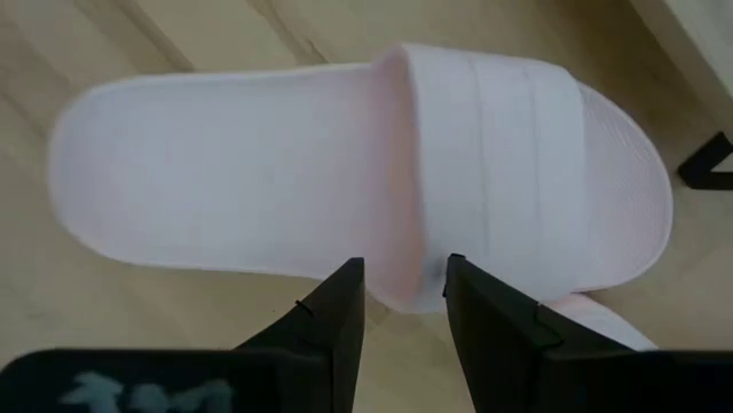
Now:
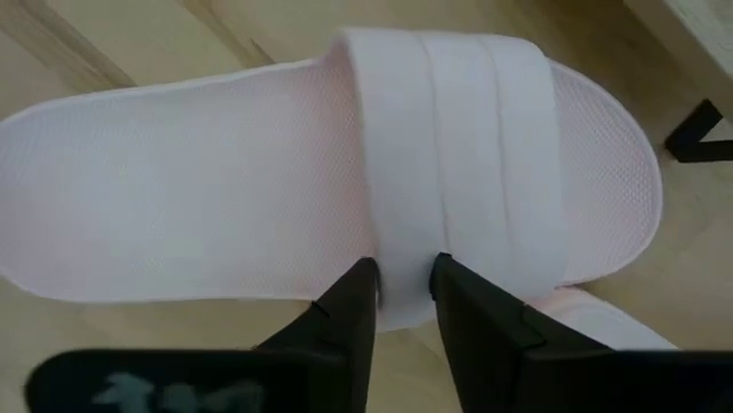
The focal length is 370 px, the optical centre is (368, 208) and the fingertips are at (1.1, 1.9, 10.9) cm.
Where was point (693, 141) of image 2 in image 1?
[705, 170]
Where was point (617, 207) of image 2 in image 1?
[630, 223]
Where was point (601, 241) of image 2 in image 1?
[612, 253]
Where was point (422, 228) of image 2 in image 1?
[465, 227]
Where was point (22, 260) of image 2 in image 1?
[89, 218]
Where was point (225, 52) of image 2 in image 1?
[282, 49]
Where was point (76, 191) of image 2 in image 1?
[141, 161]
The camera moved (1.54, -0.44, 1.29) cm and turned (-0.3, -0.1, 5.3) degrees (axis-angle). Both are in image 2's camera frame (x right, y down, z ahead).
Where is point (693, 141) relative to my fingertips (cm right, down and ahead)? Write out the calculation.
Match in image 1: (705, 170)
Lens distortion: small
With the camera's turn undone = (705, 170) rotated by (0.3, 0.1, -5.3) degrees = (701, 137)
Parallax in x = 701 - 693 = 8 px, too small to triangulate
Depth ~ 16.9 cm
Right of the camera ~ 15.1 cm
Down from the camera ~ -3.1 cm
From the fingertips = (right, down, depth) - fingertips = (15.1, -3.1, 16.9) - (1.1, 1.9, 10.9) = (14.0, -5.0, 6.0) cm
Would the fingertips close on that exact spot? no
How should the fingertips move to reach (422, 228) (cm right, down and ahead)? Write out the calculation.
Match in image 1: (465, 227)
Lens distortion: small
With the camera's turn undone = (465, 227) rotated by (0.3, 0.1, -5.3) degrees = (467, 216)
Parallax in x = 467 - 422 = 45 px
Pixels from centre = 467 - 368 = 99 px
Depth = (focal length * move right - pixels from centre * move ahead) / parallax = (370 * 1.54 - 99 * 1.29) / 45 = (569.8 - 127.71) / 45 = 442.09 / 45 = 9.8 cm
Right of the camera = (x - centre x) * depth / focal length = (422 - 368) * 9.8 / 370 = 1.4 cm
Down from the camera = (y - centre y) * depth / focal length = (228 - 208) * 9.8 / 370 = 0.5 cm
From the fingertips = (right, down, depth) - fingertips = (1.4, 0.5, 9.8) - (1.1, 1.9, 10.9) = (0.3, -1.4, -1.1) cm
Would the fingertips close on that exact spot? maybe
